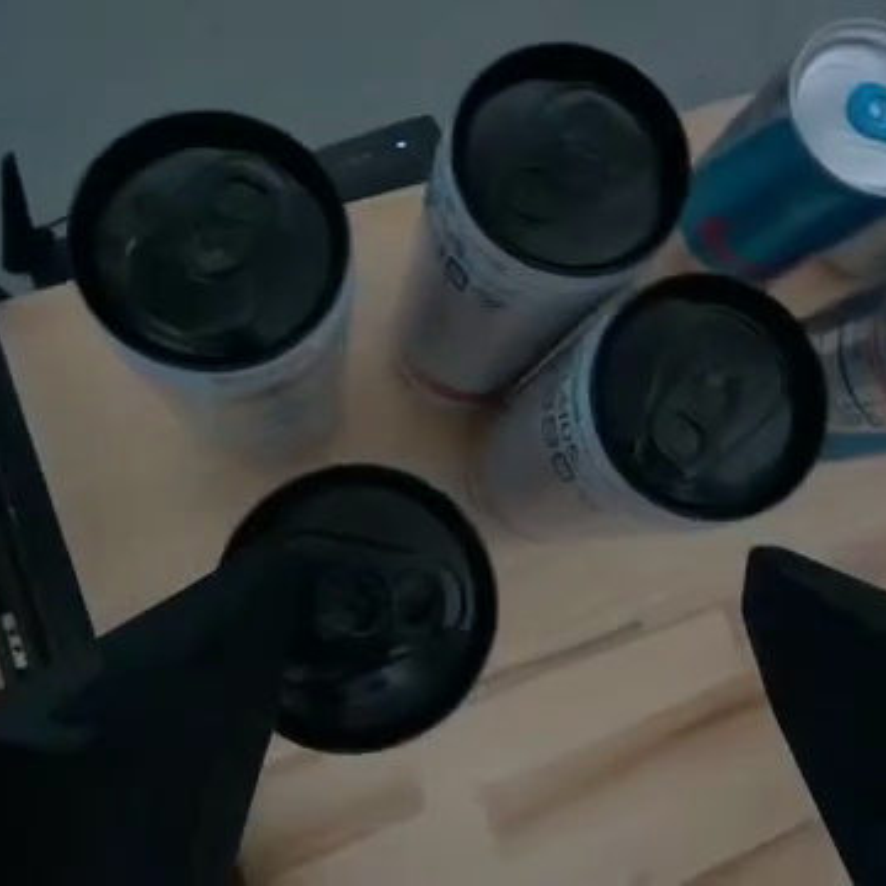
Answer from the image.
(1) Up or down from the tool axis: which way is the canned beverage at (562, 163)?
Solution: up
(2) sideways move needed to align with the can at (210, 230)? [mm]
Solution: left: 61 mm
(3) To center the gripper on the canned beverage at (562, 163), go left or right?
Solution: right
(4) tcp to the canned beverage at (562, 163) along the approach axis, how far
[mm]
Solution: 88 mm
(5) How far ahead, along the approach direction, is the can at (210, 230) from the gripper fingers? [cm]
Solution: 6.7 cm
